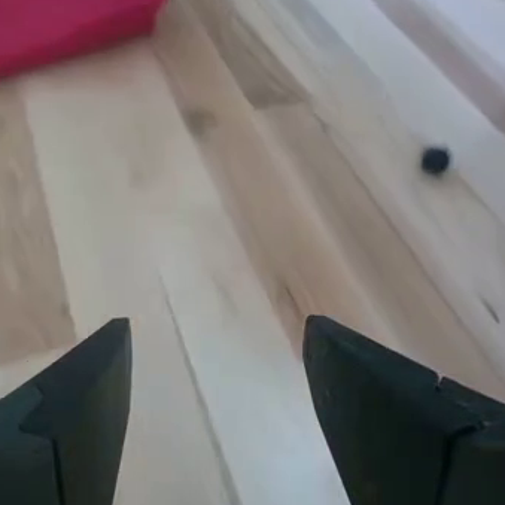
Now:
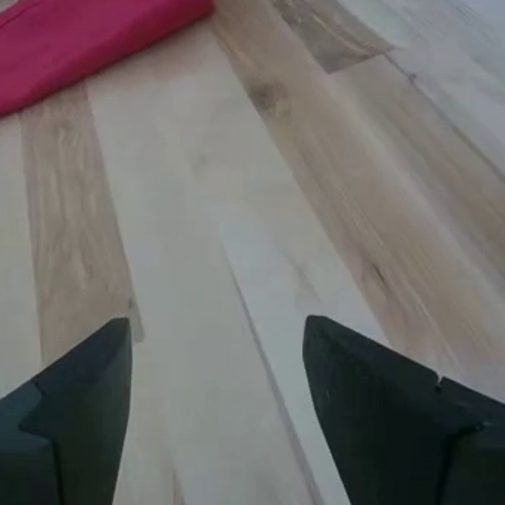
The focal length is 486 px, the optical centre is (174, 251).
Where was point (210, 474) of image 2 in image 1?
[138, 474]
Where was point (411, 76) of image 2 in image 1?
[325, 125]
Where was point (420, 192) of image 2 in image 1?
[327, 230]
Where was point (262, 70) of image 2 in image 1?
[197, 97]
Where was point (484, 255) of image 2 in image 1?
[374, 289]
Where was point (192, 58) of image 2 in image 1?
[131, 73]
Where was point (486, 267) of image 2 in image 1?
[375, 299]
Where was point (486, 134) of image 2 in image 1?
[380, 186]
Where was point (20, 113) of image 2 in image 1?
out of view
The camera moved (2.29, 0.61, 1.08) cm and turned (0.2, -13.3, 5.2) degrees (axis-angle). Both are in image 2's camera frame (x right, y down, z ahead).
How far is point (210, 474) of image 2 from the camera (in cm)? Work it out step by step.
Same point in image 1: (138, 474)
Lens distortion: small
Without the rotation = (138, 474) rotated by (-0.2, 13.3, -5.2) degrees = (272, 477)
Disparity in x = 272 − 210 = 62 px
Pixels from centre = 272 − 174 = 98 px
Depth = (focal length × move right − pixels from centre × move ahead) / disparity = (486 × 2.29 − 98 × 1.08) / 62 = (1112.94 − 105.84) / 62 = 1007.1 / 62 = 16.2 cm
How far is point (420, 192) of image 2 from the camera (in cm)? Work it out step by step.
Same point in image 1: (327, 230)
Lens distortion: small
Without the rotation = (327, 230) rotated by (-0.2, 13.3, -5.2) degrees = (460, 209)
Disparity in x = 460 − 420 = 40 px
Pixels from centre = 460 − 174 = 286 px
Depth = (focal length × move right − pixels from centre × move ahead) / disparity = (486 × 2.29 − 286 × 1.08) / 40 = (1112.94 − 308.88) / 40 = 804.06 / 40 = 20.1 cm
